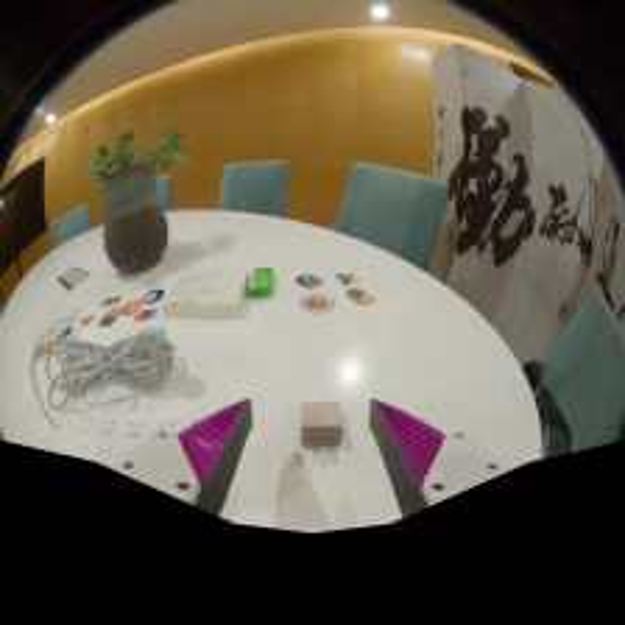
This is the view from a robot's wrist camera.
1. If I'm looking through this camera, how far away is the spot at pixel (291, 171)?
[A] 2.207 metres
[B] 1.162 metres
A
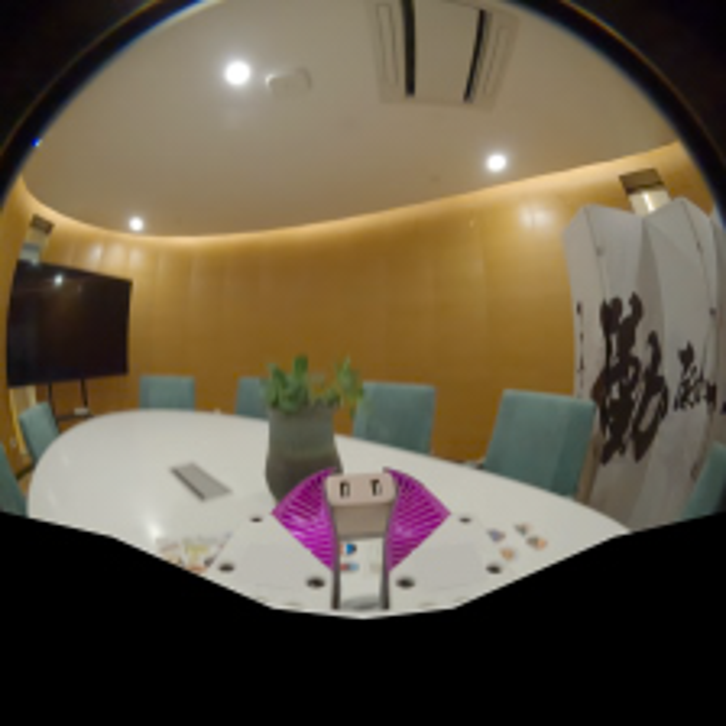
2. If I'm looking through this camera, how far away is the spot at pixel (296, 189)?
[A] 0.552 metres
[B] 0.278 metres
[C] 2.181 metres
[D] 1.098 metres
C
